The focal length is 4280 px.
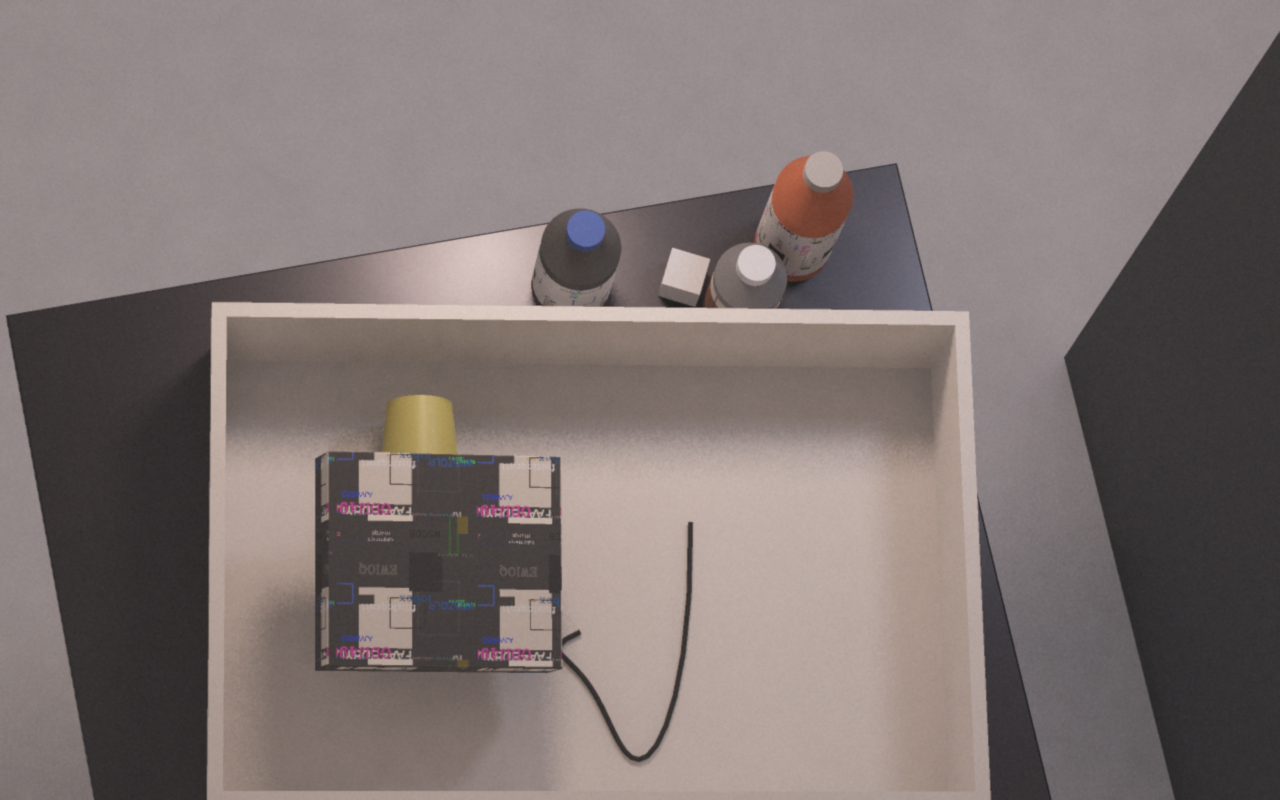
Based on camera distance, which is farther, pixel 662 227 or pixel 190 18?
pixel 190 18

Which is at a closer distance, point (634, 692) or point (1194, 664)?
point (634, 692)

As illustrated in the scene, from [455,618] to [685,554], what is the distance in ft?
0.775

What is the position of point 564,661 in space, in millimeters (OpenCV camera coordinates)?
(-60, 208, 3411)

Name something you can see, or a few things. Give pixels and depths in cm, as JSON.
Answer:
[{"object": "block", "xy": [683, 277], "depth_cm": 348.7}, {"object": "box", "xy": [438, 563], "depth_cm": 330.4}]

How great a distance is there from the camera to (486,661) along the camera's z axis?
3.305 meters

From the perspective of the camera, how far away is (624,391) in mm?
3484

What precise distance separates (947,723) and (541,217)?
1063 millimetres

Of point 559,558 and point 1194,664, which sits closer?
point 559,558

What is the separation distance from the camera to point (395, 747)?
3.380 m

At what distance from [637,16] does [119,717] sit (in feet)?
4.206

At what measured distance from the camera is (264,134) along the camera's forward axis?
4321 mm

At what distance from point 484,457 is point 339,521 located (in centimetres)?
12.6

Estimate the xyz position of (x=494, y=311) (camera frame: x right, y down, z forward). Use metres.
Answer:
(-0.115, -0.070, 3.369)

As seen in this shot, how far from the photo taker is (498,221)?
4319mm

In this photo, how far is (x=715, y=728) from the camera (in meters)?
3.411

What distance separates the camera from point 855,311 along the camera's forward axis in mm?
3400

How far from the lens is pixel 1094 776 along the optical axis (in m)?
4.216
